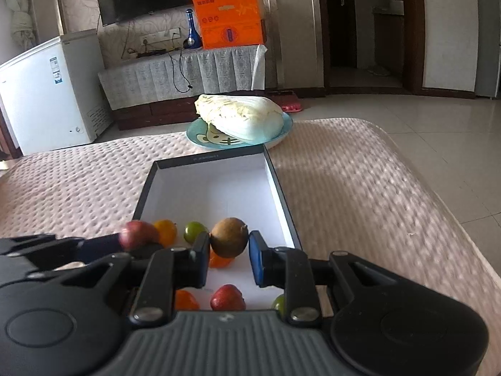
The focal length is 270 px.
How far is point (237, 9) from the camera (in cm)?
144.3
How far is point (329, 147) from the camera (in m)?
0.452
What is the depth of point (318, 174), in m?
0.389
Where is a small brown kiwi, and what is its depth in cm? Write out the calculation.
Position in the image: (230, 234)
Endpoints: (229, 217), (229, 257)
Span in pixels = 257 − 217 = 40 px
Physical span ≈ 2.3 cm
Depth = focal length × physical span / span in pixels = 270 × 2.3 / 40 = 15.5 cm
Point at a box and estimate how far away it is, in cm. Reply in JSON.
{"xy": [228, 16], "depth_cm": 148.5}
